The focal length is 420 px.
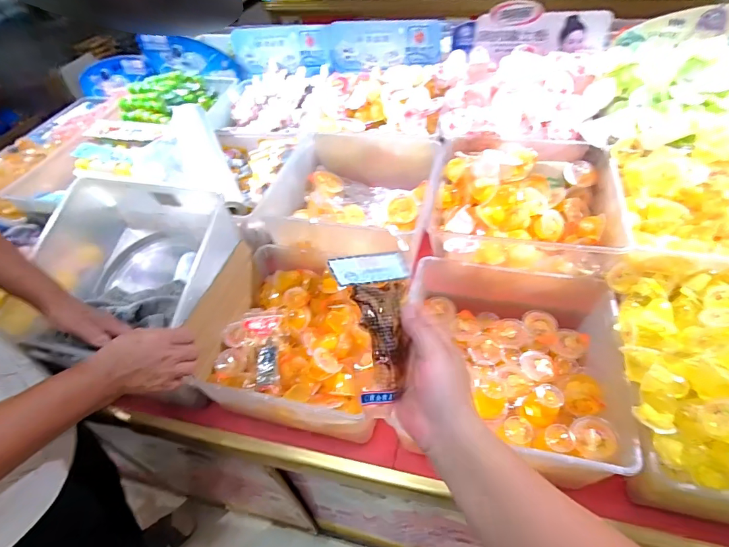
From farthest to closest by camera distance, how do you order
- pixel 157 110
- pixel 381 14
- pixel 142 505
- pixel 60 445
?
pixel 381 14
pixel 142 505
pixel 157 110
pixel 60 445

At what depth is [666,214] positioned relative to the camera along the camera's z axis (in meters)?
0.705

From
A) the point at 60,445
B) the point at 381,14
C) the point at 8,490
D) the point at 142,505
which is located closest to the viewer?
the point at 8,490

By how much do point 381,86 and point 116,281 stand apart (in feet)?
2.323

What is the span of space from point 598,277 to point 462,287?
0.209 meters

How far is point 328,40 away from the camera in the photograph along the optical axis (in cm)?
105.6

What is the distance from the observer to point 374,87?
3.297 feet

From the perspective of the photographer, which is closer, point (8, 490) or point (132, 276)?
point (8, 490)

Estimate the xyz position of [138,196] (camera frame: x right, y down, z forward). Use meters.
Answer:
(-0.409, -0.140, 0.758)

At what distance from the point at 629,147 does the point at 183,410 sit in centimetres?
90.1

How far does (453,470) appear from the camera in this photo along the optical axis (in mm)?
306

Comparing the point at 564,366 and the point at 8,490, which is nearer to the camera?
the point at 8,490

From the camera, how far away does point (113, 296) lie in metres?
0.726

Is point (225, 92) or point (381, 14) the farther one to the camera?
point (381, 14)

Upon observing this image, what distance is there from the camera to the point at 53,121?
123.3 cm

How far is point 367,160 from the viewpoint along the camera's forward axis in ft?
3.050

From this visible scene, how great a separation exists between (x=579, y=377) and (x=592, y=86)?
0.636 m

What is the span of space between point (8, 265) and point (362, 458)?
1.903 feet

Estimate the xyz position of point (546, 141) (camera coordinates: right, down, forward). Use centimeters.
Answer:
(36.2, -26.3, 83.5)

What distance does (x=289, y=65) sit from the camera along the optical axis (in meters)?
1.108

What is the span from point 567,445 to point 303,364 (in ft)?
1.255

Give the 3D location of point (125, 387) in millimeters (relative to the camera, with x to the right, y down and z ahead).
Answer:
(-305, 145, 536)

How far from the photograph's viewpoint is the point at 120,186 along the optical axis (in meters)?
0.738
